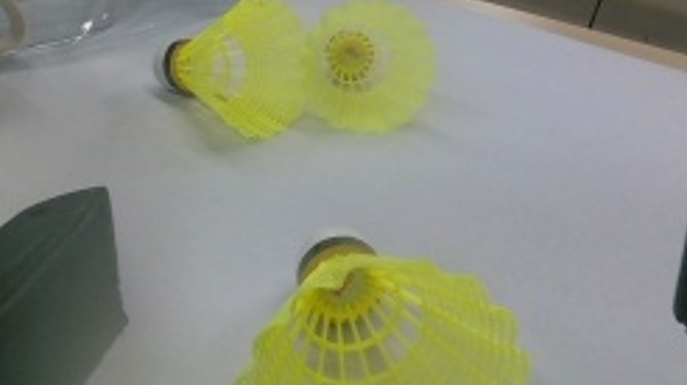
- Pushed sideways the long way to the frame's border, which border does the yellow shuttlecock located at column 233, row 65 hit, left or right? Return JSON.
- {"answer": "right"}
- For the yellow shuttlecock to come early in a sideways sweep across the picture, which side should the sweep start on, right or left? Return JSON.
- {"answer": "left"}
